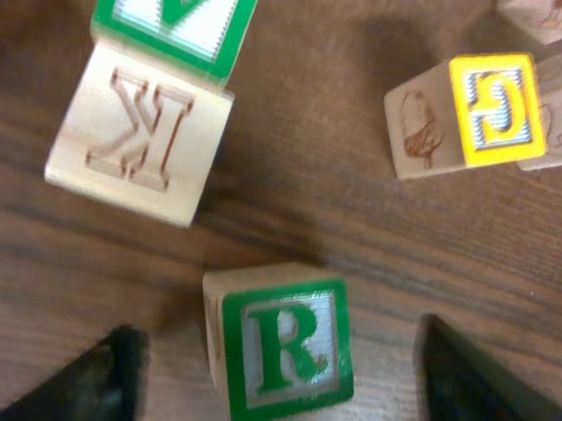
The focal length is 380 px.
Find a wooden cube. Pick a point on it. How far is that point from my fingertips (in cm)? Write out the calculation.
Where the fingertips would meet: at (264, 345), depth ~ 9.5 cm
Wooden cube: at (139, 136), depth ~ 8.2 cm
Forward = object depth - fingertip depth = 8.2 - 9.5 = -1.3 cm
Right of the fingertips ~ -2.7 cm
Down from the fingertips ~ -5.0 cm
Distance = sqrt(forward**2 + right**2 + down**2) = sqrt((-1.3)**2 + (-2.7)**2 + (-5.0)**2) = 5.8 cm
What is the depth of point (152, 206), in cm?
8.3
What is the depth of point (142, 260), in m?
0.109
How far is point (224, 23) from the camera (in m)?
0.090
